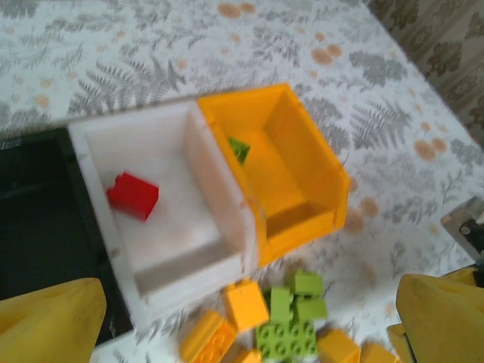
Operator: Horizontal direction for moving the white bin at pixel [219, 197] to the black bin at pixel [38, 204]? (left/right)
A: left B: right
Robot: A
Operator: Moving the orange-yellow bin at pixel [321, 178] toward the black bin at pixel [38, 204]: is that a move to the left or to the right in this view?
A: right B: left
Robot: B
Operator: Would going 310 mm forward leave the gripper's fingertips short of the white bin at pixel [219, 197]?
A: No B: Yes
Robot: A
